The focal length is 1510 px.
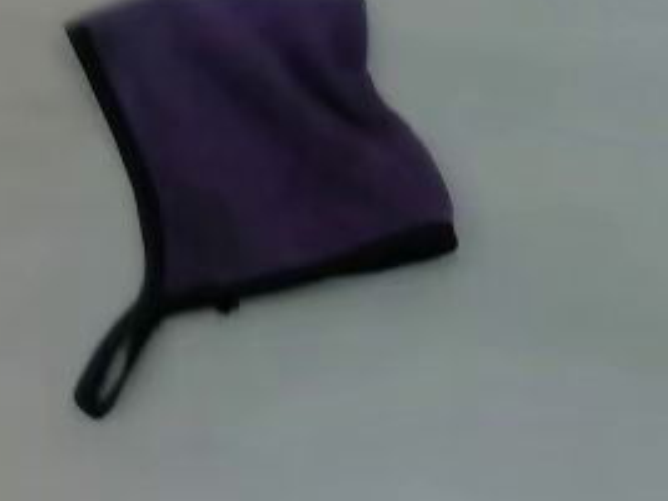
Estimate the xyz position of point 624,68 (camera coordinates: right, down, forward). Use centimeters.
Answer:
(11.1, -7.0, 57.5)

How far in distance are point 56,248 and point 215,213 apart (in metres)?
0.06

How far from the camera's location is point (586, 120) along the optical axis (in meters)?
0.56

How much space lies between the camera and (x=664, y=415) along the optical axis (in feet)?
1.68

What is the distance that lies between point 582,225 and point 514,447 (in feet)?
0.29

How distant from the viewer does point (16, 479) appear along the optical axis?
50.8 centimetres

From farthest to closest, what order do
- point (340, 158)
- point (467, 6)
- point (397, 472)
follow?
point (467, 6) → point (340, 158) → point (397, 472)

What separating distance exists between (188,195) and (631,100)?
0.17 meters

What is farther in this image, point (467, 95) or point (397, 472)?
point (467, 95)

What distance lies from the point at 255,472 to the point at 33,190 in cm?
13.4

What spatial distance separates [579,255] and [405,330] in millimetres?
70

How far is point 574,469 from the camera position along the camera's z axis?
0.50m

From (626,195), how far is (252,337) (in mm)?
146

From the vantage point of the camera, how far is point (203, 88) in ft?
1.86

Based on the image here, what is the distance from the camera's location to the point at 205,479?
50.6cm

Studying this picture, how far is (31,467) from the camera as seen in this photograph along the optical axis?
1.673ft

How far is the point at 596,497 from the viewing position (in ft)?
1.64

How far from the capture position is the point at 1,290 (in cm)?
53.9

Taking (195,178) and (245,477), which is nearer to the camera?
(245,477)

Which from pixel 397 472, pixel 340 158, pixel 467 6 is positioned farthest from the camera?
pixel 467 6

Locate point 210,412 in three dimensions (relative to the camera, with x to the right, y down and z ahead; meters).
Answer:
(-0.042, 0.055, 0.517)

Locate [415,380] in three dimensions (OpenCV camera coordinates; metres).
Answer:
(0.028, 0.045, 0.520)

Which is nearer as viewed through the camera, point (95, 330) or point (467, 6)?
point (95, 330)
